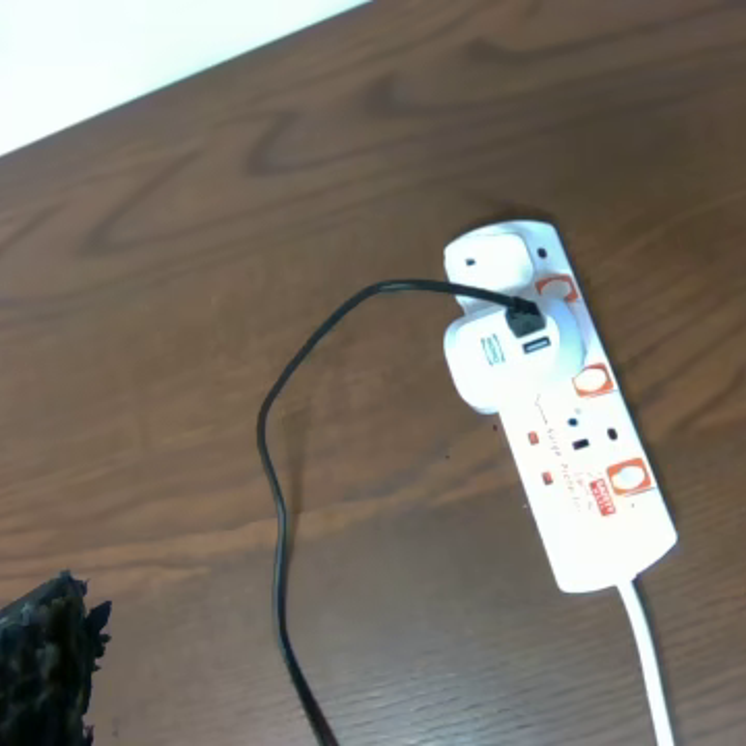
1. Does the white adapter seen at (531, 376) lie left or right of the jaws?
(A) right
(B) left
A
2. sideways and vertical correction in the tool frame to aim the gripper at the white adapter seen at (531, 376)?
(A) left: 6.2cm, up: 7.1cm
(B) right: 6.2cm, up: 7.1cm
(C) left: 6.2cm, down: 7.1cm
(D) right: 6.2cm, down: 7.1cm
D
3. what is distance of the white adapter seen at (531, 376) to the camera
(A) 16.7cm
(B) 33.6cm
B
